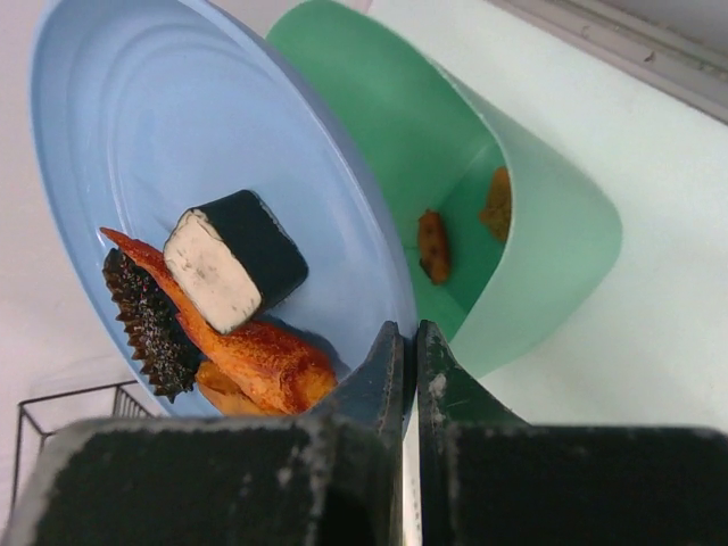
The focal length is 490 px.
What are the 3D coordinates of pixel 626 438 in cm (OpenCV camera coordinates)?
(1.8, 1.1, 3.2)

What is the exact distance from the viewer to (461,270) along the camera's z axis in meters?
0.496

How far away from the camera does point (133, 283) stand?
231 millimetres

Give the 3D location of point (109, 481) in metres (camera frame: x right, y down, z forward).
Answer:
(-0.017, 0.014, 0.034)

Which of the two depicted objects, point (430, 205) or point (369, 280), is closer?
point (369, 280)

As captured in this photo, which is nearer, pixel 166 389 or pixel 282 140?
pixel 282 140

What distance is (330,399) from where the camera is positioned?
0.285 feet

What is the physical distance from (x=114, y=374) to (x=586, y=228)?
2.186 feet

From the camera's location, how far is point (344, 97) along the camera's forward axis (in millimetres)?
359

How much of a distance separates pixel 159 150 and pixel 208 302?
2.58 inches

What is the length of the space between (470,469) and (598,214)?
0.345 meters

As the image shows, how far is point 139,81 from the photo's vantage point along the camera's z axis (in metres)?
0.185

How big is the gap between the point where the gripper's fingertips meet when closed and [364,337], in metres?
0.027

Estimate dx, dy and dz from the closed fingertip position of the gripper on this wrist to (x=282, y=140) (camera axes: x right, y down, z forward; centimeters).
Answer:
(-4.1, -6.0, 1.1)

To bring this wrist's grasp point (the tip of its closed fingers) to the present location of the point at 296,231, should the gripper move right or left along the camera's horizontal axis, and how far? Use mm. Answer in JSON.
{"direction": "left", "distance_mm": 39}

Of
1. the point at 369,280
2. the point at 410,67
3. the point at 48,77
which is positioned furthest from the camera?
the point at 410,67

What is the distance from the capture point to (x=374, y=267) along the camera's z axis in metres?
0.149

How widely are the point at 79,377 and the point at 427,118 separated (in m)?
0.574

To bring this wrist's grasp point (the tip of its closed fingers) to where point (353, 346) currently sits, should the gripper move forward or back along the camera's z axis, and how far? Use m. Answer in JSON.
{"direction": "forward", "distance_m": 0.029}

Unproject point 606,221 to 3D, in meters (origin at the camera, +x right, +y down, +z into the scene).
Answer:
(0.183, -0.039, 0.352)

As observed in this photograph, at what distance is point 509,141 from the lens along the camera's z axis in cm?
20.8

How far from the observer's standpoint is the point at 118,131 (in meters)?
0.207

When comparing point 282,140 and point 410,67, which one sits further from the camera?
point 410,67

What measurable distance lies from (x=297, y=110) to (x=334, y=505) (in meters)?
0.110

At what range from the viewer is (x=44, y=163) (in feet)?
0.708

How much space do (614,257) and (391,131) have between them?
0.214m

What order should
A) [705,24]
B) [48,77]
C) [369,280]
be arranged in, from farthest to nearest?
[705,24] > [48,77] > [369,280]
